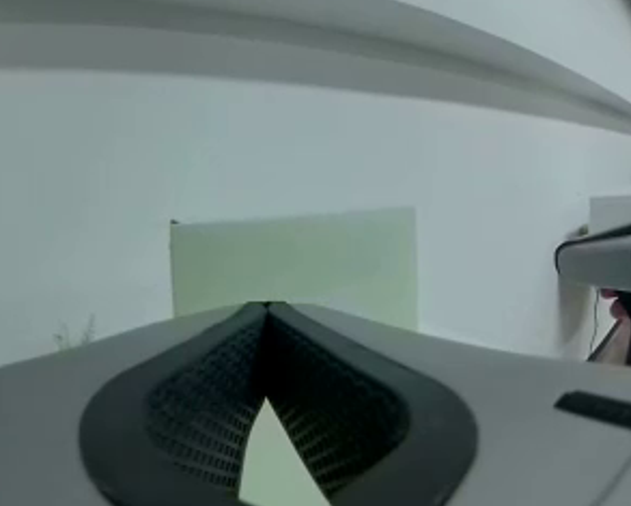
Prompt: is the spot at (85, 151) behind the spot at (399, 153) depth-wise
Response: no

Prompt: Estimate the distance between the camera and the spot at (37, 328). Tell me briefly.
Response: I'd estimate 45.9 centimeters.

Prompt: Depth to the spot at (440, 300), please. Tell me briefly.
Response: About 90.5 centimeters from the camera.

